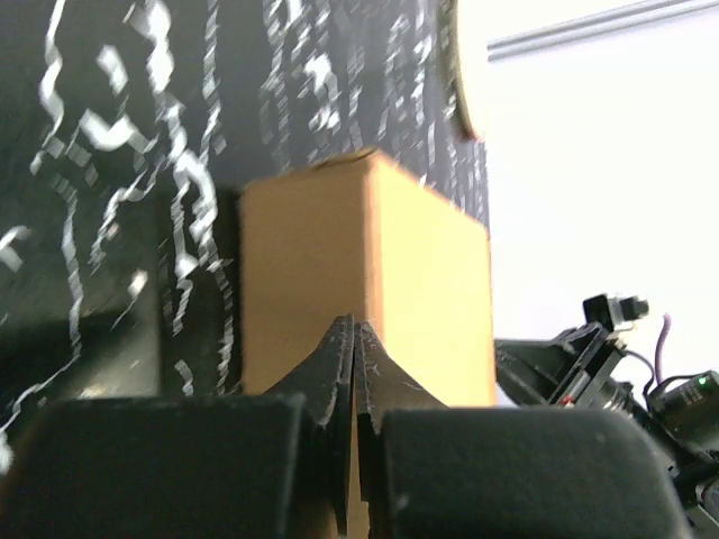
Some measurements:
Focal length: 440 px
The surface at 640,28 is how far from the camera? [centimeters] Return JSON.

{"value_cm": 73.3}

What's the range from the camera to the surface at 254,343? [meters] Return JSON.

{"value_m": 0.181}

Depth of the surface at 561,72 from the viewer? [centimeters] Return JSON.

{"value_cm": 78.7}

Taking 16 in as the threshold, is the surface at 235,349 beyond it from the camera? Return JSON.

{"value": false}

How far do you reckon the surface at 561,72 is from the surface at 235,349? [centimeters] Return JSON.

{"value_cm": 83.4}

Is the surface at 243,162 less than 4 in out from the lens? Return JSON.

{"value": false}

